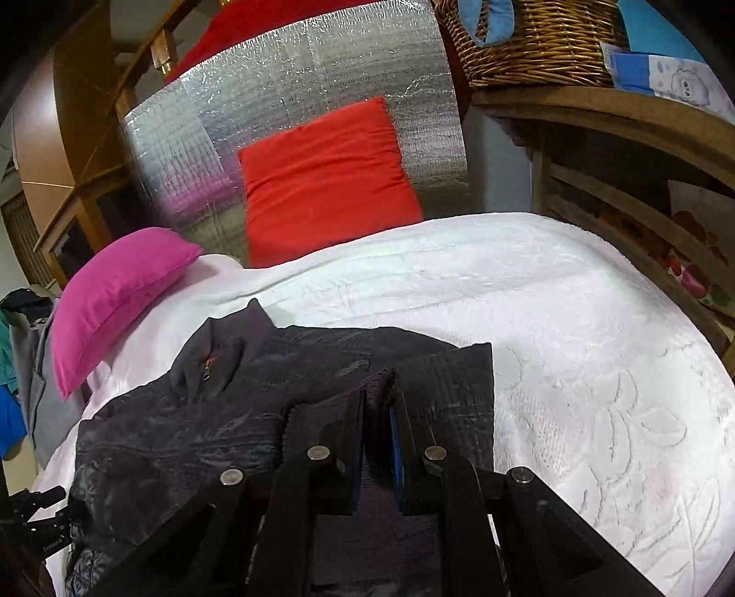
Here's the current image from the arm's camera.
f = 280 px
Point (x=342, y=492) sits 6.5 cm from the camera.
Along the camera's viewing axis, point (x=545, y=365) is 21.1 cm out.
Out of point (x=266, y=492) and point (x=544, y=214), closest to the camera is point (x=266, y=492).
Measured from the camera, point (x=379, y=206) is 54.2 cm away.
